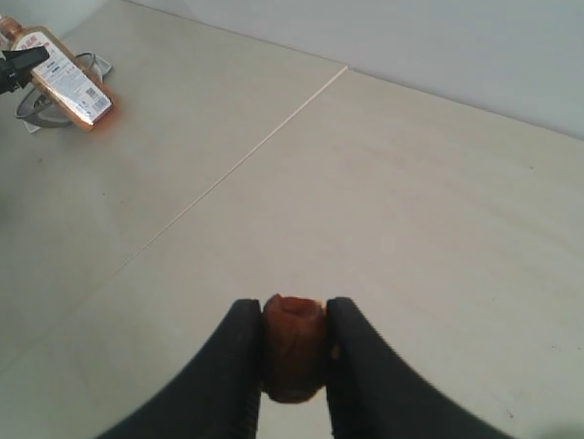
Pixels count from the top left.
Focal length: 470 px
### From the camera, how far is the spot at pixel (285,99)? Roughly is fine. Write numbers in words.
Seven hundred three millimetres.

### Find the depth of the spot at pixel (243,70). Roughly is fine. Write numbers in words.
Eight hundred thirty millimetres.

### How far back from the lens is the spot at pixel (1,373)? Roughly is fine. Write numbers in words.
Six hundred six millimetres.

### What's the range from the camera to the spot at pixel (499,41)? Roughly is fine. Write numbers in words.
Four hundred twenty-six millimetres.

